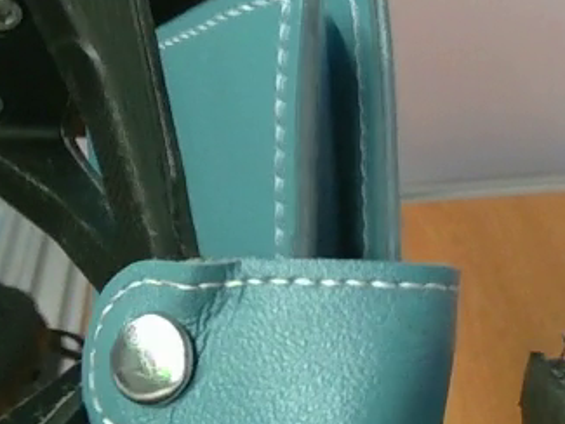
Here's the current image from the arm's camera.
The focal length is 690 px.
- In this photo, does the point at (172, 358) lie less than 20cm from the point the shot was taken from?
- yes
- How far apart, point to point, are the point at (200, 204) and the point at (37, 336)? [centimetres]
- about 37.5cm
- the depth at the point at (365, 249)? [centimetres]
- about 8.4cm
